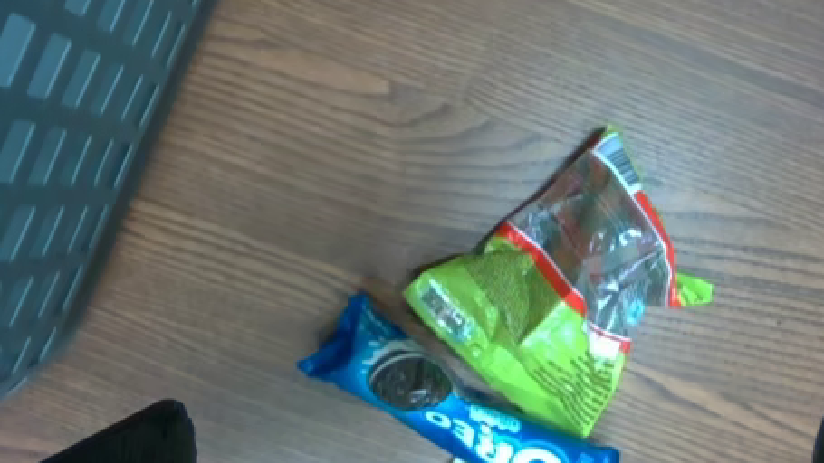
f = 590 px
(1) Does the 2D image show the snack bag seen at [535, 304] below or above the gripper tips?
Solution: above
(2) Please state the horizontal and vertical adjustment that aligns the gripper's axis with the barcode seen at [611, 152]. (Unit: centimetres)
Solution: right: 7.0 cm, down: 4.4 cm
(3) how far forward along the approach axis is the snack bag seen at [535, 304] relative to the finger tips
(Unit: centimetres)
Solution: 22.0 cm
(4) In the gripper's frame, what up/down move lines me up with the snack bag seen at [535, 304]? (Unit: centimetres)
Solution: down: 12.0 cm
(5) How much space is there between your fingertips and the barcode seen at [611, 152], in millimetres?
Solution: 282 mm
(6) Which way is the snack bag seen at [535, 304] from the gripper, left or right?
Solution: right
